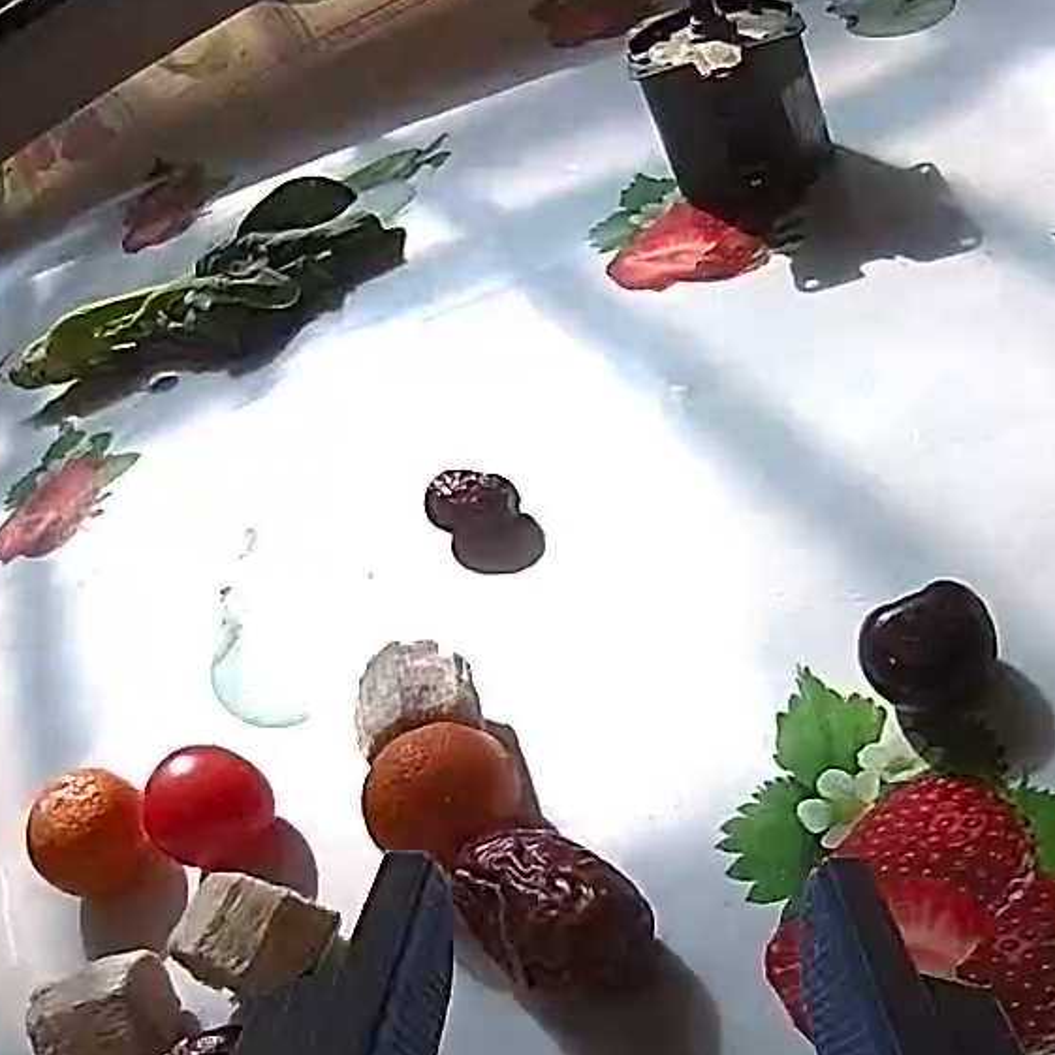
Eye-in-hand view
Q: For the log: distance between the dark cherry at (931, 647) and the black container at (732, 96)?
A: 0.219 m.
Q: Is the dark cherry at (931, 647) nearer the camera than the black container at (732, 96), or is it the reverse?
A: The dark cherry.
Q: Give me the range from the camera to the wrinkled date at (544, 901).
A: 0.198 m.
